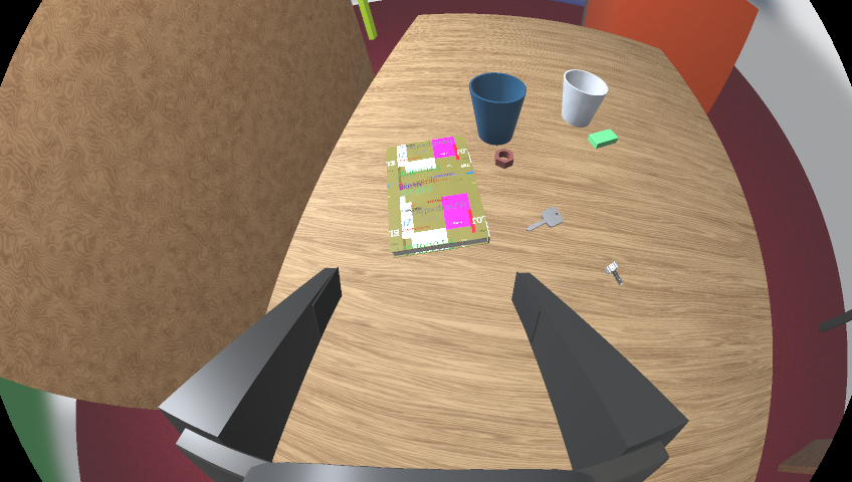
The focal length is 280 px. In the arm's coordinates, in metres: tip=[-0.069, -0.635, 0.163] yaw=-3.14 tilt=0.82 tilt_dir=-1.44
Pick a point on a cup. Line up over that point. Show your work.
Cup: at (496, 113)
Where the gripper would land if it went straight down: (450, 334)
Offset right in the picture ≈ 0.070 m
Offset up in the picture ≈ 0.265 m
Picture right, in the arm's axes = (cos(yaw), sin(yaw)) = (cos(-3.14), sin(-3.14)) = (-1.000, -0.002)
Picture up, in the arm's axes = (-sin(yaw), cos(yaw)) = (0.002, -1.000)
Move = offset right × picture right + offset up × picture up = 0.070 × (-1.000, -0.002) + 0.265 × (0.002, -1.000) = (-0.069, -0.265) m
New position = tip + move = (-0.069, -0.635) + (-0.069, -0.265) = (-0.138, -0.900) m
Distance to move = √((-0.069)² + (-0.265)²) = 0.274 m
Lined up before the move (within 0.02 m)? 0.274 ≥ 0.02, so no
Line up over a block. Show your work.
Block: at (602, 139)
Where the gripper would land if it went straight down: (450, 334)
Offset right in the picture ≈ 0.254 m
Offset up in the picture ≈ 0.281 m
Picture right, in the arm's axes = (cos(yaw), sin(yaw)) = (cos(-3.14), sin(-3.14)) = (-1.000, -0.002)
Picture up, in the arm's axes = (-sin(yaw), cos(yaw)) = (0.002, -1.000)
Move = offset right × picture right + offset up × picture up = 0.254 × (-1.000, -0.002) + 0.281 × (0.002, -1.000) = (-0.253, -0.282) m
New position = tip + move = (-0.069, -0.635) + (-0.253, -0.282) = (-0.322, -0.917) m
Distance to move = √((-0.253)² + (-0.282)²) = 0.379 m
Lined up before the move (within 0.02 m)? 0.379 ≥ 0.02, so no
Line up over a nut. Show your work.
Nut: at (503, 155)
Where the gripper would land if it went straight down: (450, 334)
Offset right in the picture ≈ 0.082 m
Offset up in the picture ≈ 0.249 m
Picture right, in the arm's axes = (cos(yaw), sin(yaw)) = (cos(-3.14), sin(-3.14)) = (-1.000, -0.002)
Picture up, in the arm's axes = (-sin(yaw), cos(yaw)) = (0.002, -1.000)
Move = offset right × picture right + offset up × picture up = 0.082 × (-1.000, -0.002) + 0.249 × (0.002, -1.000) = (-0.082, -0.249) m
New position = tip + move = (-0.069, -0.635) + (-0.082, -0.249) = (-0.151, -0.884) m
Distance to move = √((-0.082)² + (-0.249)²) = 0.262 m
Lined up before the move (within 0.02 m)? 0.262 ≥ 0.02, so no
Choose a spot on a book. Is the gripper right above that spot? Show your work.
Book: at (433, 198)
Where the gripper would land if it went straight down: (450, 334)
Offset right in the picture ≈ -0.020 m
Offset up in the picture ≈ 0.168 m
Picture right, in the arm's axes = (cos(yaw), sin(yaw)) = (cos(-3.14), sin(-3.14)) = (-1.000, -0.002)
Picture up, in the arm's axes = (-sin(yaw), cos(yaw)) = (0.002, -1.000)
Move = offset right × picture right + offset up × picture up = -0.020 × (-1.000, -0.002) + 0.168 × (0.002, -1.000) = (0.020, -0.168) m
New position = tip + move = (-0.069, -0.635) + (0.020, -0.168) = (-0.049, -0.803) m
Distance to move = √(0.020² + (-0.168)²) = 0.169 m
Lined up (within 0.02 m)? 0.169 ≥ 0.02, so no
